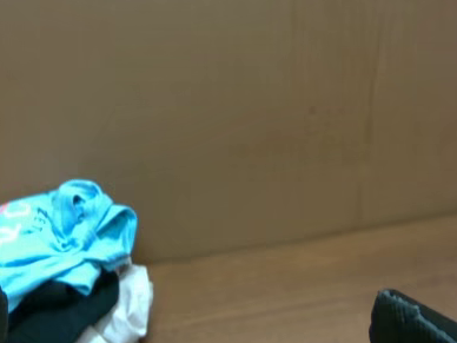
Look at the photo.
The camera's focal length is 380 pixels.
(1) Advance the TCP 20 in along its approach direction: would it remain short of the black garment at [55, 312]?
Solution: No.
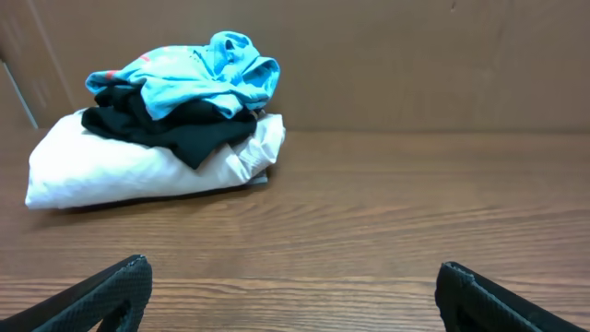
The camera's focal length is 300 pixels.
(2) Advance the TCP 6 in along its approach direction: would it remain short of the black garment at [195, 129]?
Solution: Yes.
